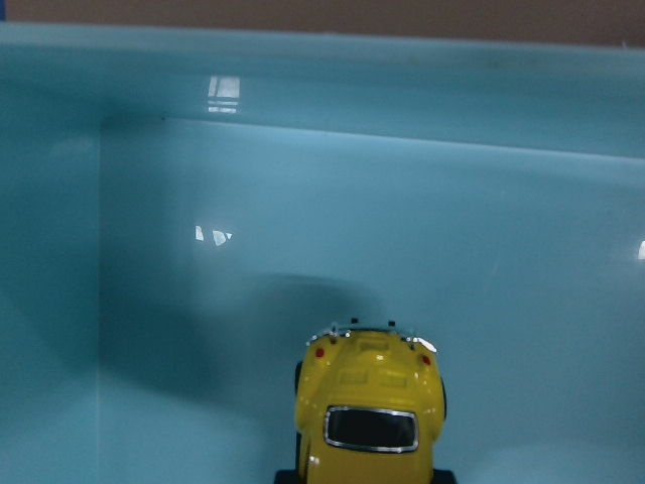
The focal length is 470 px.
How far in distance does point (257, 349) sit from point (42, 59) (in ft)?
0.436

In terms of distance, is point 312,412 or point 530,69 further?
point 312,412

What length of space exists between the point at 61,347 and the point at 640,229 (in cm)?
23.0

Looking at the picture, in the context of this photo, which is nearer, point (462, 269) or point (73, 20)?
point (462, 269)

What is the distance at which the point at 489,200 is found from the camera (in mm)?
177

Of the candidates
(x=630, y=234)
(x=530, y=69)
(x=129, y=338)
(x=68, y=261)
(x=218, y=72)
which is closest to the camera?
(x=530, y=69)

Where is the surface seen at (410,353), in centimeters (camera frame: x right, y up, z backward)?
(2.5, -3.3, -13.4)

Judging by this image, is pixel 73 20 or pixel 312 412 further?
pixel 73 20

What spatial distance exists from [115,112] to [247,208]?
70mm

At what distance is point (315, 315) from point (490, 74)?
0.131 metres

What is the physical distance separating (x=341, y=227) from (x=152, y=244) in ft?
0.274

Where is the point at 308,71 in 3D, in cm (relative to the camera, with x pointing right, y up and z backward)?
(-0.3, 3.6, -9.8)

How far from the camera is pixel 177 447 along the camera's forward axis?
21.6 centimetres

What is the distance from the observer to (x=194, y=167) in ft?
0.644

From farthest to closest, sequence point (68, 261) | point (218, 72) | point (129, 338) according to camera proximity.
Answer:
point (129, 338) > point (68, 261) > point (218, 72)

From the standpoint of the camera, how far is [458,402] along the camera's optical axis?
189 mm

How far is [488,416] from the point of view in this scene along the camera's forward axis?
18.7 cm

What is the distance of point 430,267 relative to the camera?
0.184 meters

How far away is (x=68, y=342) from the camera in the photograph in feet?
0.645

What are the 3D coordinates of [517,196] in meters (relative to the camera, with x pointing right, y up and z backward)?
(0.073, 0.017, -0.174)

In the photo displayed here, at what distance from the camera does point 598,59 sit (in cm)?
7.8

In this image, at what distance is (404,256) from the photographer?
185 mm

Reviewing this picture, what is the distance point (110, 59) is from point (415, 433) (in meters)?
0.116
